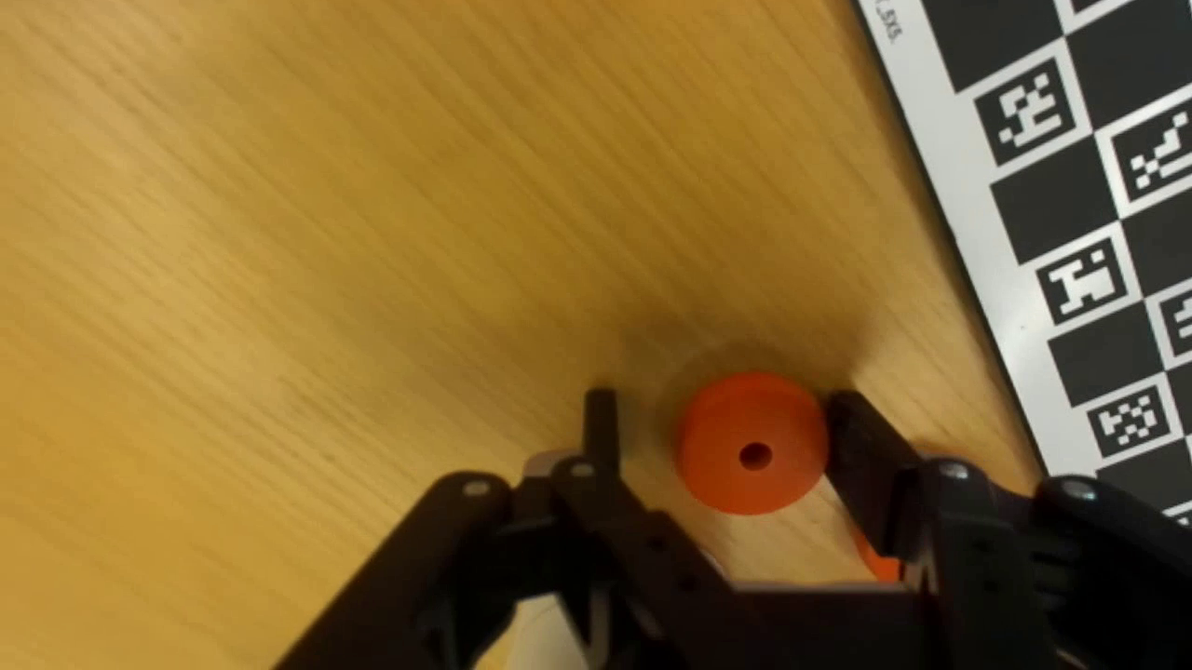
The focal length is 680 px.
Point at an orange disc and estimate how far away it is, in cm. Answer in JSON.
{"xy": [751, 454], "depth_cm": 16.5}
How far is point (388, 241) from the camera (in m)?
0.15
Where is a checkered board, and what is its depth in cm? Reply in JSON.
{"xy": [1040, 85], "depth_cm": 12.9}
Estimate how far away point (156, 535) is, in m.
0.18
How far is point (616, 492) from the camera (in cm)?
11.7
